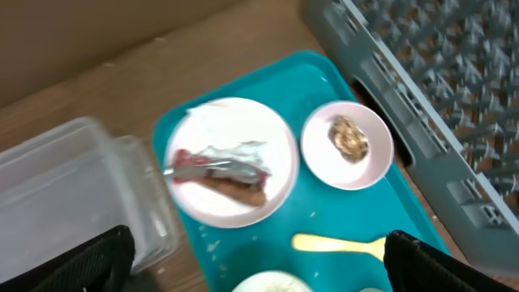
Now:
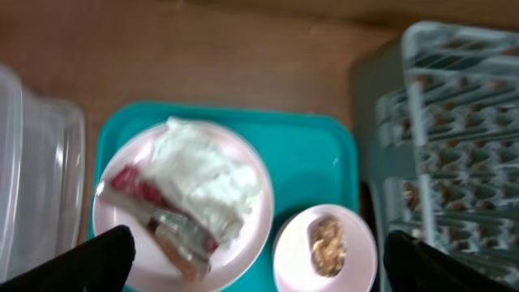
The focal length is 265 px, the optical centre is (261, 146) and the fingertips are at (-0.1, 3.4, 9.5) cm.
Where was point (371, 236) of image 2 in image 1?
[375, 113]
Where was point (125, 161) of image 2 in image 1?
[174, 149]
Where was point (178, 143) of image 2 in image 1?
[203, 120]
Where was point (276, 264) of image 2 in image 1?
[310, 165]
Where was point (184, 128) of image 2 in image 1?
[201, 109]
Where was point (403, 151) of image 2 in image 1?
[359, 35]
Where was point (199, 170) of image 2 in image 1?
[226, 131]
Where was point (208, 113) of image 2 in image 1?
[213, 94]
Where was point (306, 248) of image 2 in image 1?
[333, 148]
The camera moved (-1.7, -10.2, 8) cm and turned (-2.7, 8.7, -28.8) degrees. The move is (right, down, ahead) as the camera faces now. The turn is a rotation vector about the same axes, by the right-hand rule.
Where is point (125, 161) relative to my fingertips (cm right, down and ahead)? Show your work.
In image 1: (174, 149)
Lens distortion: small
Without the rotation = (174, 149) rotated by (2.7, -8.7, 28.8) degrees = (141, 81)
Parallax in y = 81 − 161 = -80 px
Pixels from centre = 81 − 146 = -65 px
Depth = (focal length × move down − pixels from centre × move ahead) / parallax = (265 × (-10.2) − (-65) × 8) / (-80) = (-2703 − (-520)) / (-80) = -2183 / (-80) = 27.3 cm
Right of the camera = (x − centre x) × depth / focal length = (125 − 261) × 27.3 / 265 = -14.0 cm
Down from the camera = (y − centre y) × depth / focal length = (161 − 146) × 27.3 / 265 = 1.5 cm
Offset = (right, down, depth) − fingertips = (-14.0, 1.5, 27.3) − (-0.1, 3.4, 9.5) = (-13.9, -1.9, 17.8) cm
Is that point where the fingertips would close? no
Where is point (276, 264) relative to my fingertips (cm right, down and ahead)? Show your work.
In image 1: (310, 165)
Lens distortion: small
Without the rotation = (310, 165) rotated by (2.7, -8.7, 28.8) degrees = (259, 164)
Parallax in y = 164 − 264 = -100 px
Pixels from centre = 164 − 146 = 18 px
Depth = (focal length × move down − pixels from centre × move ahead) / parallax = (265 × (-10.2) − 18 × 8) / (-100) = (-2703 − 144) / (-100) = -2847 / (-100) = 28.5 cm
Right of the camera = (x − centre x) × depth / focal length = (276 − 261) × 28.5 / 265 = 1.6 cm
Down from the camera = (y − centre y) × depth / focal length = (264 − 146) × 28.5 / 265 = 12.7 cm
Offset = (right, down, depth) − fingertips = (1.6, 12.7, 28.5) − (-0.1, 3.4, 9.5) = (1.7, 9.3, 19.0) cm
Is that point where the fingertips would close? no
